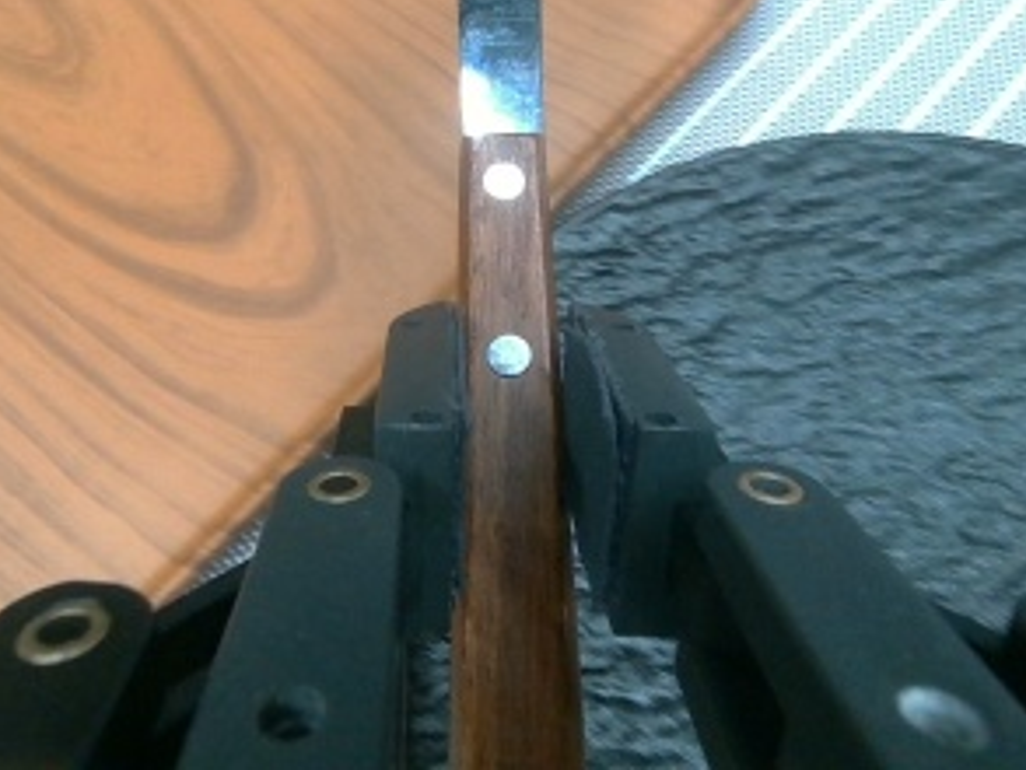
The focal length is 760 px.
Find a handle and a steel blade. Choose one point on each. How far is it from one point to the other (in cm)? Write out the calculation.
Handle: pixel (505, 456), depth ≈ 9.4 cm
Steel blade: pixel (498, 36), depth ≈ 11.3 cm
Offset across the image ≈ 6.0 cm
Depth offset = 11.3 - 9.4 = 1.9 cm
Total distance = sqrt(offset across the image^2 + depth offset^2) = sqrt(6.0^2 + 1.9^2) = 6.3 cm
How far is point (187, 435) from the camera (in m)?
0.158
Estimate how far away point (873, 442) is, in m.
0.142
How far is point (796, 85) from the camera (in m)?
0.184
